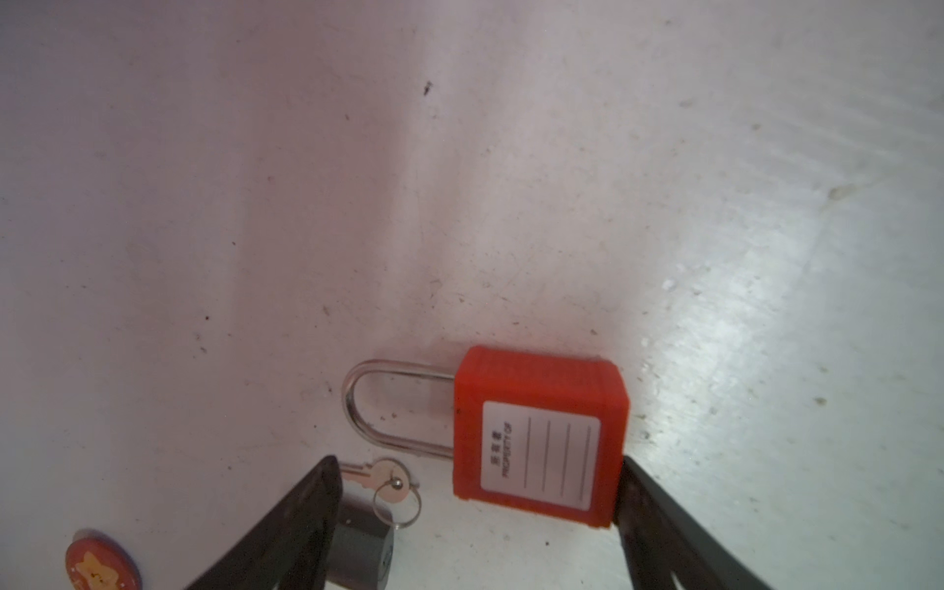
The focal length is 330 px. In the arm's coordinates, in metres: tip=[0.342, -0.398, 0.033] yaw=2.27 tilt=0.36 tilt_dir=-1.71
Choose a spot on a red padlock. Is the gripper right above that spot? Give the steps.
Red padlock: pixel (542, 434)
Spot straight below the gripper: (471, 480)
Gap right in the picture ≈ 0.019 m
Gap up in the picture ≈ 0.017 m
Picture right, in the arm's axes = (cos(yaw), sin(yaw)) = (cos(2.27), sin(2.27)) = (-0.644, 0.765)
Picture up, in the arm's axes = (-sin(yaw), cos(yaw)) = (-0.765, -0.644)
Move = gap right * picture right + gap up * picture up = 0.019 * (-0.644, 0.765) + 0.017 * (-0.765, -0.644) = (-0.025, 0.004) m
New position = tip + move = (0.342, -0.398) + (-0.025, 0.004) = (0.317, -0.394) m
Length of the move = sqrt((-0.025)^2 + 0.004^2) = 0.025 m
Lined up (within 0.02 m)? 0.025 >= 0.02, so no
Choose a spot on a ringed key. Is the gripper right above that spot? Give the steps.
Ringed key: pixel (388, 479)
Spot straight below the gripper: (471, 480)
Gap right in the picture ≈ -0.039 m
Gap up in the picture ≈ -0.025 m
Picture right, in the arm's axes = (cos(yaw), sin(yaw)) = (cos(2.27), sin(2.27)) = (-0.644, 0.765)
Picture up, in the arm's axes = (-sin(yaw), cos(yaw)) = (-0.765, -0.644)
Move = gap right * picture right + gap up * picture up = -0.039 * (-0.644, 0.765) + (-0.025) * (-0.765, -0.644) = (0.044, -0.014) m
New position = tip + move = (0.342, -0.398) + (0.044, -0.014) = (0.386, -0.412) m
Length of the move = sqrt(0.044^2 + (-0.014)^2) = 0.046 m
Lined up (within 0.02 m)? 0.046 >= 0.02, so no
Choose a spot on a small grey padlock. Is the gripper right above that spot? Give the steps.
Small grey padlock: pixel (357, 552)
Spot straight below the gripper: (471, 480)
Gap right in the picture ≈ -0.049 m
Gap up in the picture ≈ -0.049 m
Picture right, in the arm's axes = (cos(yaw), sin(yaw)) = (cos(2.27), sin(2.27)) = (-0.644, 0.765)
Picture up, in the arm's axes = (-sin(yaw), cos(yaw)) = (-0.765, -0.644)
Move = gap right * picture right + gap up * picture up = -0.049 * (-0.644, 0.765) + (-0.049) * (-0.765, -0.644) = (0.069, -0.006) m
New position = tip + move = (0.342, -0.398) + (0.069, -0.006) = (0.411, -0.404) m
Length of the move = sqrt(0.069^2 + (-0.006)^2) = 0.069 m
Lined up (within 0.02 m)? 0.069 >= 0.02, so no
